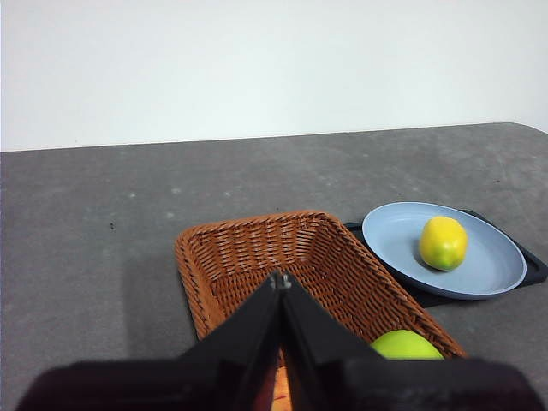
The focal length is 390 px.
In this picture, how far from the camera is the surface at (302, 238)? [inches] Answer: The depth is 18.9 inches.
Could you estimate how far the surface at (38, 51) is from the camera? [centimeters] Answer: Estimated at 62.4 centimeters.
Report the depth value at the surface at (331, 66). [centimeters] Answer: It's roughly 81.5 centimeters from the lens.
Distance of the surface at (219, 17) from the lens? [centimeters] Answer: I'd estimate 69.3 centimeters.
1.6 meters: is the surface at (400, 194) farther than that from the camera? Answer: No.
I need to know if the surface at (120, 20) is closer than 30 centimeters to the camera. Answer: No.
